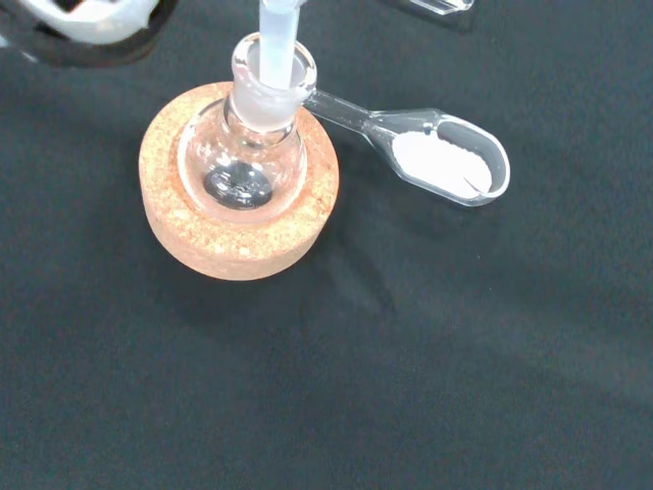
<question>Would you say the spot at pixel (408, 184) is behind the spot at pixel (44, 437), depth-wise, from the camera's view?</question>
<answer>yes</answer>
